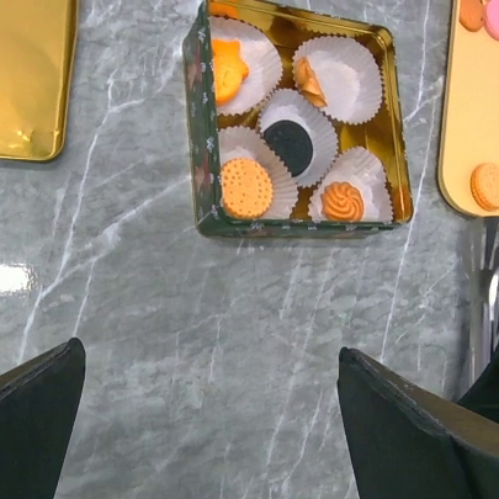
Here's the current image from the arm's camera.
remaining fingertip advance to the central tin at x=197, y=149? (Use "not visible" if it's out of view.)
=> 23.6 centimetres
